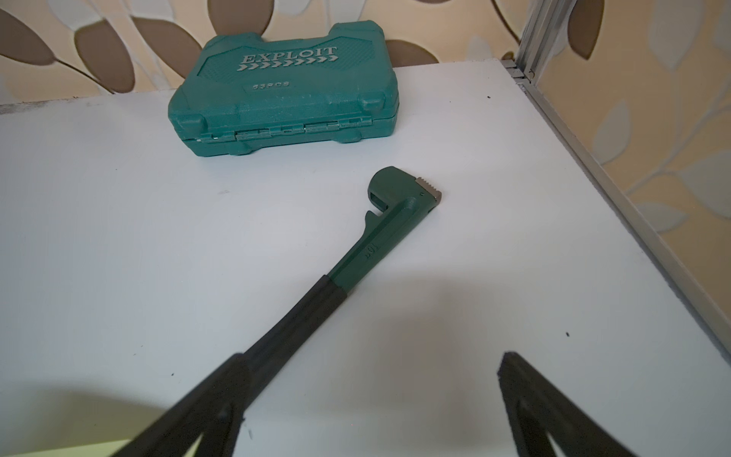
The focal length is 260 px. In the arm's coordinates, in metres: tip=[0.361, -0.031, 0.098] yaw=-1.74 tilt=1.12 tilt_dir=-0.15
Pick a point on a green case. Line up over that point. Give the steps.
Green case: pixel (284, 90)
Where the gripper would land: (377, 399)
Offset right in the image ≈ -0.094 m
Offset up in the image ≈ 0.255 m
Image right, in the arm's axes = (cos(yaw), sin(yaw)) = (cos(-1.74), sin(-1.74)) = (-0.168, -0.986)
Image up, in the arm's axes = (-sin(yaw), cos(yaw)) = (0.986, -0.168)
Move = offset right * image right + offset up * image up = -0.094 * (-0.168, -0.986) + 0.255 * (0.986, -0.168) = (0.267, 0.050) m
Goal = tip + move = (0.361, -0.031) + (0.267, 0.050) = (0.628, 0.019) m
Distance to move = sqrt(0.267^2 + 0.050^2) = 0.272 m
Lined up already (within 0.02 m)? 0.272 >= 0.02, so no
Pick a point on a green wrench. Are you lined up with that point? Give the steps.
Green wrench: pixel (380, 237)
Where the gripper would land: (377, 399)
Offset right in the image ≈ 0.004 m
Offset up in the image ≈ 0.110 m
Image right, in the arm's axes = (cos(yaw), sin(yaw)) = (cos(-1.74), sin(-1.74)) = (-0.168, -0.986)
Image up, in the arm's axes = (-sin(yaw), cos(yaw)) = (0.986, -0.168)
Move = offset right * image right + offset up * image up = 0.004 * (-0.168, -0.986) + 0.110 * (0.986, -0.168) = (0.108, -0.022) m
Goal = tip + move = (0.361, -0.031) + (0.108, -0.022) = (0.469, -0.053) m
Distance to move = sqrt(0.108^2 + (-0.022)^2) = 0.110 m
Lined up (within 0.02 m)? 0.110 >= 0.02, so no
